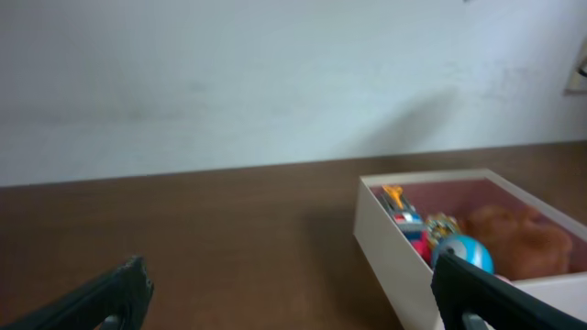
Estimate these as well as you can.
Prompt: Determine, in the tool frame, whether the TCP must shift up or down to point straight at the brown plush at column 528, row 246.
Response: down

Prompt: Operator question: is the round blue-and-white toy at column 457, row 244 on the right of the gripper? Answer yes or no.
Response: yes

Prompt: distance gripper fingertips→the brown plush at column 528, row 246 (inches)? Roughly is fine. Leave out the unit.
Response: 12

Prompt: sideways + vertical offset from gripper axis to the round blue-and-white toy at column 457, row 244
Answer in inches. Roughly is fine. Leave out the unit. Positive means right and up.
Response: [7, -5]

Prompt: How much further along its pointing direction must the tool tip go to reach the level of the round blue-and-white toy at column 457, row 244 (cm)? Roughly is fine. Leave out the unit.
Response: 17

